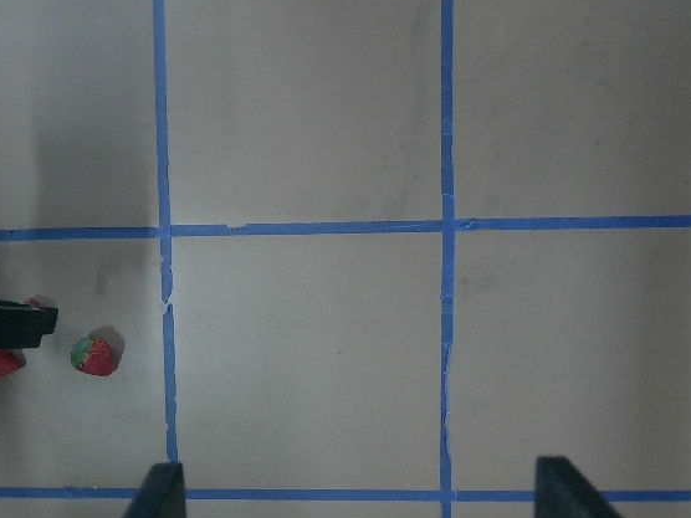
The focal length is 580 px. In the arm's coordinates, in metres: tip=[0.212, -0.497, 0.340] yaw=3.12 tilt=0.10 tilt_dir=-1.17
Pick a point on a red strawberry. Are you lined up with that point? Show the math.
Red strawberry: at (93, 358)
Going straight down, the gripper lands at: (347, 327)
Error right in the picture ≈ -0.213 m
Error up in the picture ≈ -0.019 m
Picture right, in the arm's axes = (cos(yaw), sin(yaw)) = (cos(3.12), sin(3.12)) = (-1.000, 0.022)
Picture up, in the arm's axes = (-sin(yaw), cos(yaw)) = (-0.022, -1.000)
Move = error right × picture right + error up × picture up = -0.213 × (-1.000, 0.022) + (-0.019) × (-0.022, -1.000) = (0.213, 0.014) m
Goal = tip + move = (0.212, -0.497) + (0.213, 0.014) = (0.425, -0.483) m
Length of the move = √(0.213² + 0.014²) = 0.213 m
Lined up (within 0.02 m)? 0.213 ≥ 0.02, so no
